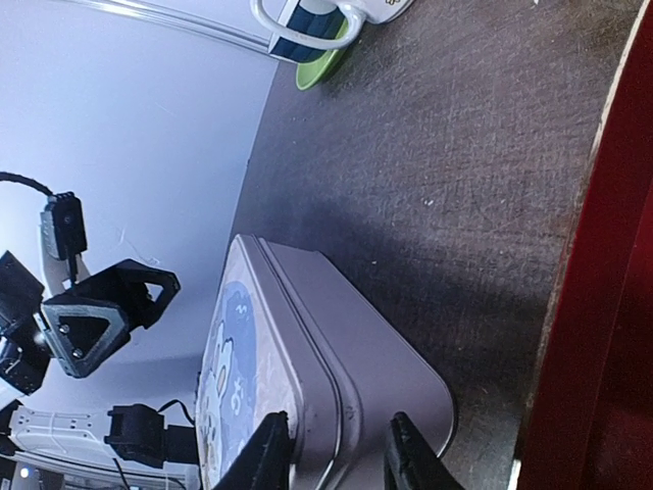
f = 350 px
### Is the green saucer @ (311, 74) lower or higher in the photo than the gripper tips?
Higher.

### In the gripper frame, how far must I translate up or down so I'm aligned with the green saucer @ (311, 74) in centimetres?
Up by 11.5 cm.

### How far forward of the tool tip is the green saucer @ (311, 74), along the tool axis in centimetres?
31.1 cm.

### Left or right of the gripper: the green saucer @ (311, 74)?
Left.

